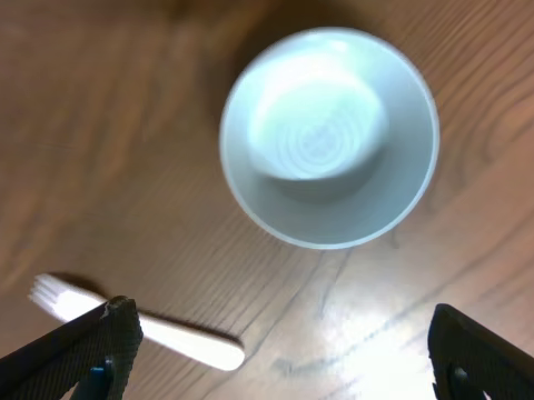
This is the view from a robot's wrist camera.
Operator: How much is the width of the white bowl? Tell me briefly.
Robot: Close to 12.8 centimeters.
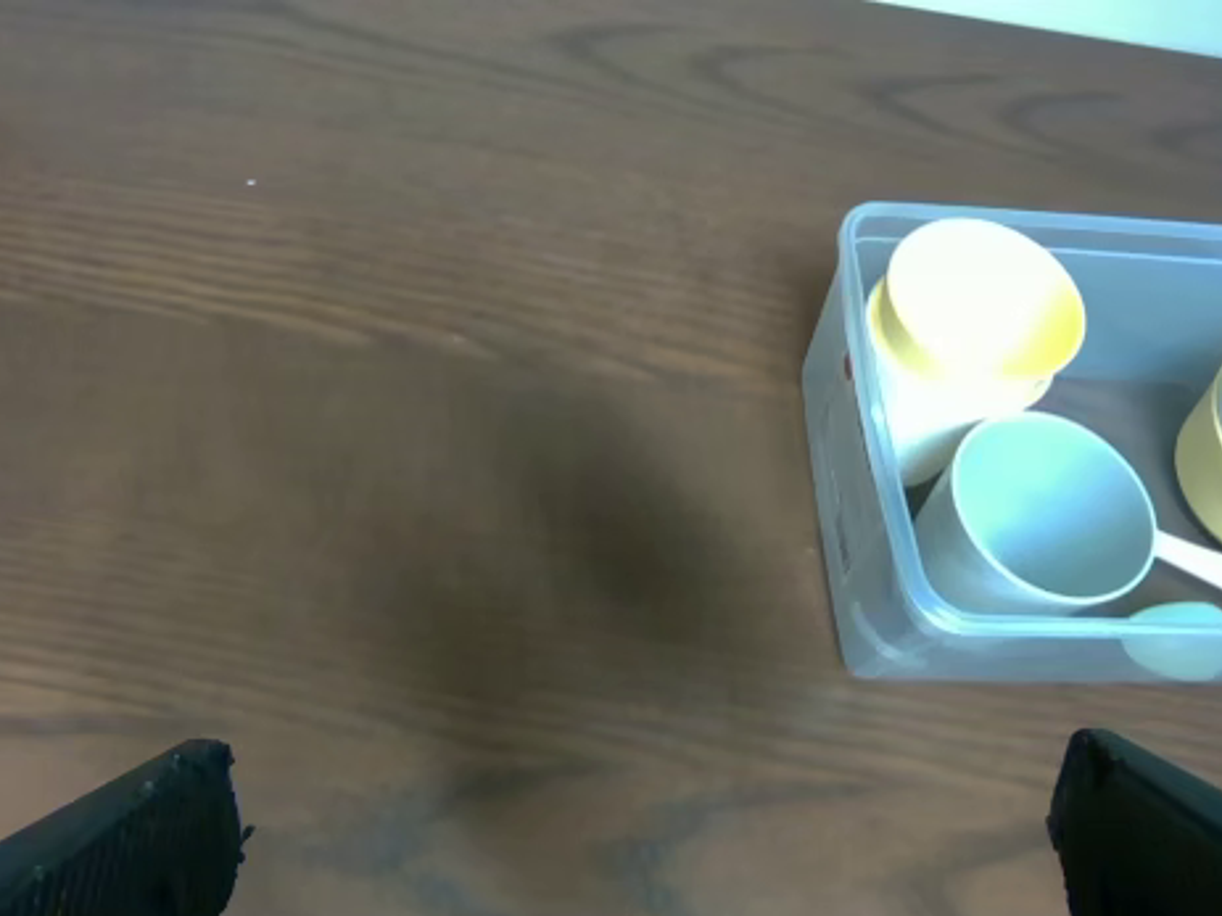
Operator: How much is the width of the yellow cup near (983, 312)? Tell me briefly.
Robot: Close to 7.7 centimeters.
